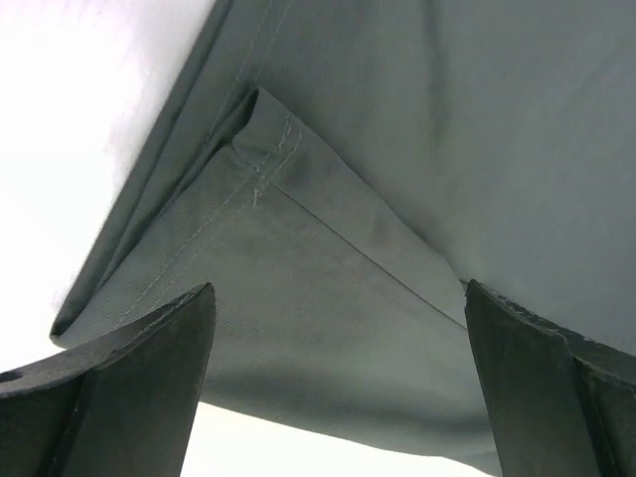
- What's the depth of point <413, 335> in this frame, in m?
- Roughly 0.235 m.
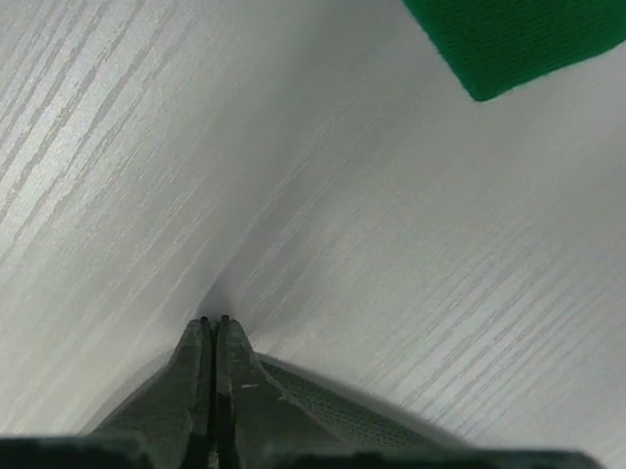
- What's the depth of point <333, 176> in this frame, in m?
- Roughly 0.136 m.
